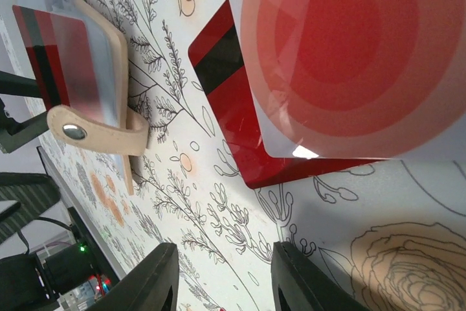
claw alignment to the red blot at pixel (362, 72): Right 27 mm and up 63 mm.
fingertips to the red card at pixel (239, 124): 45 mm.
fingertips → the holder at pixel (117, 72): 96 mm.
